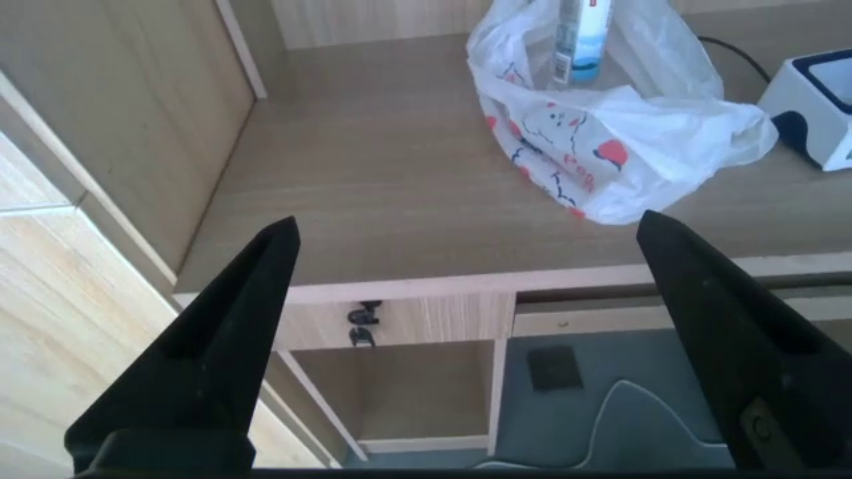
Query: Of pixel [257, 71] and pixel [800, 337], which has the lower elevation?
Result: pixel [257, 71]
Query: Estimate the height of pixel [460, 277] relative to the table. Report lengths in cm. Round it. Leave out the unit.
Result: 0
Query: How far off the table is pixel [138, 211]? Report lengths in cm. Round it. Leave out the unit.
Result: 7
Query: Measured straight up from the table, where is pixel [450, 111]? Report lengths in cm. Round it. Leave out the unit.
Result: 0
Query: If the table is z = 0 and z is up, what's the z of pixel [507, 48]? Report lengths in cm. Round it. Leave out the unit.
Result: 5
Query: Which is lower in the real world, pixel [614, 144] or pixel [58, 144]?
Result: pixel [614, 144]
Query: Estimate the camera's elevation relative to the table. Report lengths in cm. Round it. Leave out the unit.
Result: 32
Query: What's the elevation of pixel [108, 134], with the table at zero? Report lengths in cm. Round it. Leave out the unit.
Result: 13
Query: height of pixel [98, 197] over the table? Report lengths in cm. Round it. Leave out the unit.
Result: 10
